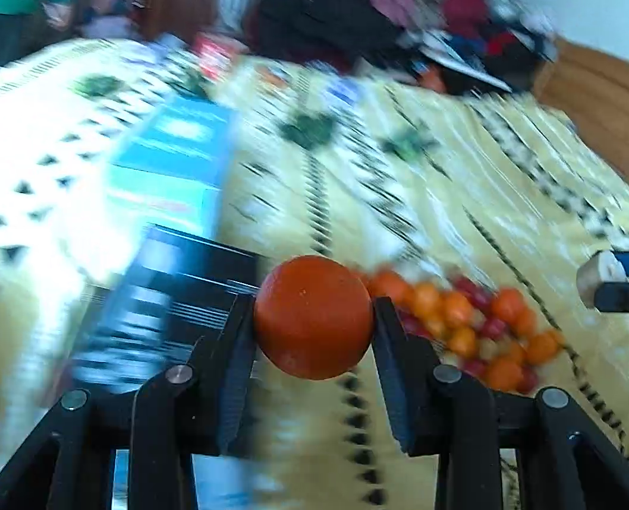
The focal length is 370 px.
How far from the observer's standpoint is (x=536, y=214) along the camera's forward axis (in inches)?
26.99

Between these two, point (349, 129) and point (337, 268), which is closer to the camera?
point (337, 268)

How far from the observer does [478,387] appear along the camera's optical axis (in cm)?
7.1

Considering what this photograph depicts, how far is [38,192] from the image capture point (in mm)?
363

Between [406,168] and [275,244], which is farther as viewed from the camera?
[406,168]

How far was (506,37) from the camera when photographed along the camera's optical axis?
1.198 meters

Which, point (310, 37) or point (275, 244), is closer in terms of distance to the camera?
point (275, 244)

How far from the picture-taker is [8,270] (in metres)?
0.268

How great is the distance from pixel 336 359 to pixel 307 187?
45.8 centimetres

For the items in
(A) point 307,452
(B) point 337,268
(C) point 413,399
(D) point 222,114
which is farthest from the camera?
(D) point 222,114

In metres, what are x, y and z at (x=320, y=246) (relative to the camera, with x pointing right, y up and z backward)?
(0.008, 0.010, -0.442)

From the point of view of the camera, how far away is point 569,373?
36.2 cm

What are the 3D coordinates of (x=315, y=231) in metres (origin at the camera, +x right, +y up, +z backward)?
(0.001, 0.030, -0.460)

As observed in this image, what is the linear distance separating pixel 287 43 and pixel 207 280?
1.428m

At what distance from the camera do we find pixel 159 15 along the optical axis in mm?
1560

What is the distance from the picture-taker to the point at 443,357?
1.148ft

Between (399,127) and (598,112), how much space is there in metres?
0.818

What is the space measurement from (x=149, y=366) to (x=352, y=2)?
61.31 inches

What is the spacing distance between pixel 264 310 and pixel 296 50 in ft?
4.972

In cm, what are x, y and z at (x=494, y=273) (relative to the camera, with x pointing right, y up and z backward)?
(26.7, -3.3, -49.6)

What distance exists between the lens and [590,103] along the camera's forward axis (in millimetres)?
988

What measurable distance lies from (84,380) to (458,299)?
348 mm

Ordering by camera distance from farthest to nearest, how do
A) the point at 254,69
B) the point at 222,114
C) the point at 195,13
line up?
the point at 195,13 → the point at 254,69 → the point at 222,114
